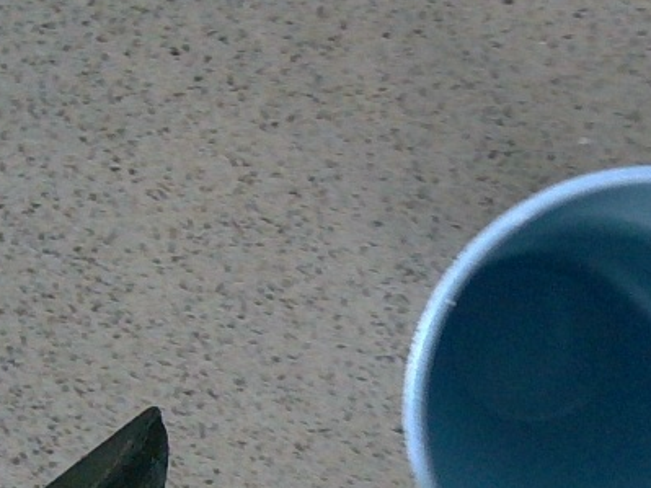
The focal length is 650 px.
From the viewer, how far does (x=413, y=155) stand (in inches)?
8.26

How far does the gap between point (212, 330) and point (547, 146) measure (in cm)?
12.2

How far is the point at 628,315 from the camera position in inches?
7.53

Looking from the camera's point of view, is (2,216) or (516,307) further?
(2,216)

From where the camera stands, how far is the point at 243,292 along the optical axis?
0.694 feet

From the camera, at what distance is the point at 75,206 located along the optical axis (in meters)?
0.22

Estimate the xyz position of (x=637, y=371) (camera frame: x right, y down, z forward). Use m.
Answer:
(0.095, 0.038, 0.189)

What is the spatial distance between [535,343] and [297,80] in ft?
0.37

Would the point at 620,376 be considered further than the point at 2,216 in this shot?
No

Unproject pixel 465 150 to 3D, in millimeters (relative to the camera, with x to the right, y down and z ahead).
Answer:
(45, -29, 208)

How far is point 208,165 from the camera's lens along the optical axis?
217 mm

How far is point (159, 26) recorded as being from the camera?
224 mm

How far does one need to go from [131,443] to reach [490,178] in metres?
0.15

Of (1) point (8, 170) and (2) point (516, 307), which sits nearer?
(2) point (516, 307)

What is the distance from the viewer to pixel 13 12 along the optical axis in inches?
9.07

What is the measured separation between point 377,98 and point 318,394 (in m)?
0.10

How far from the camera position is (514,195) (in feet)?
0.67
